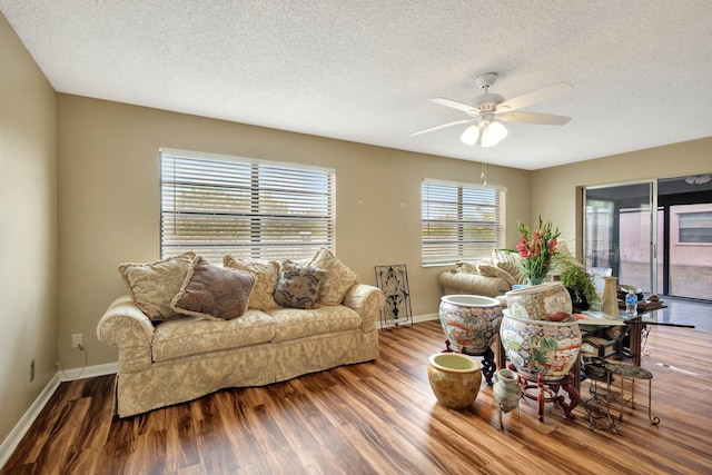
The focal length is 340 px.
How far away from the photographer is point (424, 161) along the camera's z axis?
4.99 m

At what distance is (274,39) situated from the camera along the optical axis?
2078 millimetres

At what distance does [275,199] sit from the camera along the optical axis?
3854mm

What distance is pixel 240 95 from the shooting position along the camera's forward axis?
2895 mm

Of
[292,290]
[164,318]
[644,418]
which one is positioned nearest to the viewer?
[644,418]

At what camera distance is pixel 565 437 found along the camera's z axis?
2023 millimetres

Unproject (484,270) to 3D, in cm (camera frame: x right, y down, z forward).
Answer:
(175, 45, 457)

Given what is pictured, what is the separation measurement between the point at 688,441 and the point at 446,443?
4.67 ft

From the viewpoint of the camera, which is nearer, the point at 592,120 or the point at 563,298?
the point at 563,298

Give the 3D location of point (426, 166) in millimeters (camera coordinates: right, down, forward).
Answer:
(1054, -1062, 5016)

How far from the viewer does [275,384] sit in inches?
110

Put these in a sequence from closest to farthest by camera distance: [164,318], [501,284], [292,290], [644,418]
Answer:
[644,418]
[164,318]
[292,290]
[501,284]

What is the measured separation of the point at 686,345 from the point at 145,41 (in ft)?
18.8

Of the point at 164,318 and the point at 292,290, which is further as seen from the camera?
the point at 292,290

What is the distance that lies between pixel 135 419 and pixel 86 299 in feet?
4.29

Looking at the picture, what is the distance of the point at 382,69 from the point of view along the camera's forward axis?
8.01ft

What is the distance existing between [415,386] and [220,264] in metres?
2.24

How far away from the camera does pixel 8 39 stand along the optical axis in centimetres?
195

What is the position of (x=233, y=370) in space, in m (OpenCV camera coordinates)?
(-0.96, 1.05, 2.64)

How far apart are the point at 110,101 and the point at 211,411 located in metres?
2.81

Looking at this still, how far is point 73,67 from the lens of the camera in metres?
2.44

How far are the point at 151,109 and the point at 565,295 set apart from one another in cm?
385

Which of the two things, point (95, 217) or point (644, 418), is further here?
point (95, 217)
